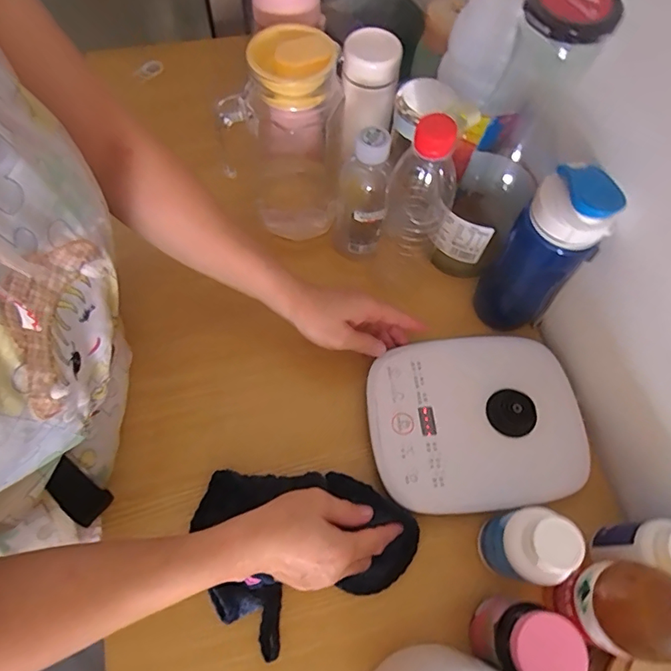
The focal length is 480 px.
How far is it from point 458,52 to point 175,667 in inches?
23.33

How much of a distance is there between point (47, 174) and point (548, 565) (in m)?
0.408

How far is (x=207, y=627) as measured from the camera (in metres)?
0.404

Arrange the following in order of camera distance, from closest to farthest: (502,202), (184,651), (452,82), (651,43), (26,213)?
(26,213) < (651,43) < (184,651) < (452,82) < (502,202)

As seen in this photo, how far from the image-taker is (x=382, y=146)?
1.406 feet

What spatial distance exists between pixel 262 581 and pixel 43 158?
1.171ft

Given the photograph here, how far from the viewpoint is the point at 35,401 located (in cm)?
26.7

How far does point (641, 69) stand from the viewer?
0.329 metres

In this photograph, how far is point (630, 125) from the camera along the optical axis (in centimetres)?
35.4

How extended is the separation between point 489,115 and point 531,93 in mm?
45

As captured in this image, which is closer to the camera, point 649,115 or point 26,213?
point 26,213

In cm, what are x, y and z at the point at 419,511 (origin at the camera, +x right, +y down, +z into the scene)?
(7.6, 15.8, 42.7)

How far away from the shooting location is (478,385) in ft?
1.570

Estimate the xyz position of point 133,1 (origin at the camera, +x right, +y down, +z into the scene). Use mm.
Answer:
(-616, -1017, 1447)

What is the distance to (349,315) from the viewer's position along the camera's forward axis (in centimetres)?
45.0

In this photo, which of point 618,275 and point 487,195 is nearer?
point 618,275

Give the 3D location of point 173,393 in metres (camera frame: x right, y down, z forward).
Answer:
(-0.167, 0.060, 0.493)

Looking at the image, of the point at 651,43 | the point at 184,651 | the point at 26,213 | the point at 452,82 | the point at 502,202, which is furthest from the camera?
the point at 502,202

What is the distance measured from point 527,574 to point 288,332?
12.31 inches

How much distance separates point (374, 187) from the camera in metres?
0.474

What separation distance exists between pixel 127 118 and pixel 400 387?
0.341 metres

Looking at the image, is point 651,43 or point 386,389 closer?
point 651,43

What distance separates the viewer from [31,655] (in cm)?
29.5
